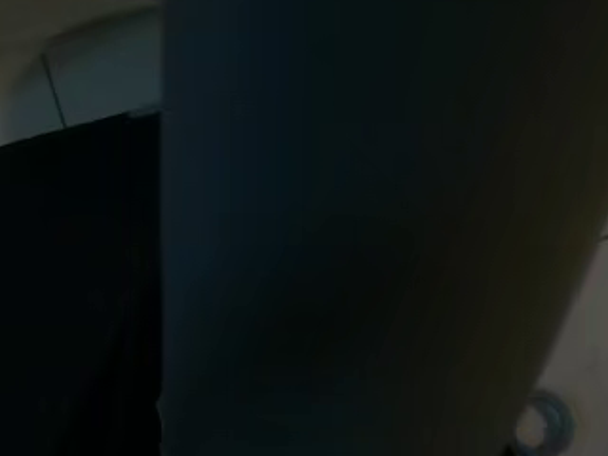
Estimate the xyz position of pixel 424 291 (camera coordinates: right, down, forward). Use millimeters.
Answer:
(9, 5, 59)

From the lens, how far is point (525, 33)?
0.052 meters

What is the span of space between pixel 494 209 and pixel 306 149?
0.014 meters

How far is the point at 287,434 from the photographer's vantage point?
2.55 inches

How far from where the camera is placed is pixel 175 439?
0.220ft

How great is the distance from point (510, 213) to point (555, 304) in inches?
0.41

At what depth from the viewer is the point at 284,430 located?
6.5cm

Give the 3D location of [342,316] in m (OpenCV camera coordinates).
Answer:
(0.003, 0.007, 0.061)

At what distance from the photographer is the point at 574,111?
0.053m

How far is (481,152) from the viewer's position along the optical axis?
0.055 metres

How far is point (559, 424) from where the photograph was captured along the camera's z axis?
77.3 centimetres

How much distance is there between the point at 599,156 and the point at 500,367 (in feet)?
0.059

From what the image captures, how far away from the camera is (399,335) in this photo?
2.39 inches

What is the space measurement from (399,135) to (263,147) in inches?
0.40

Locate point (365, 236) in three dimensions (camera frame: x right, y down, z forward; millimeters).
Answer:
(4, 1, 58)

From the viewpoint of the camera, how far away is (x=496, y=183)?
55mm

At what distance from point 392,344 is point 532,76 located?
0.074ft
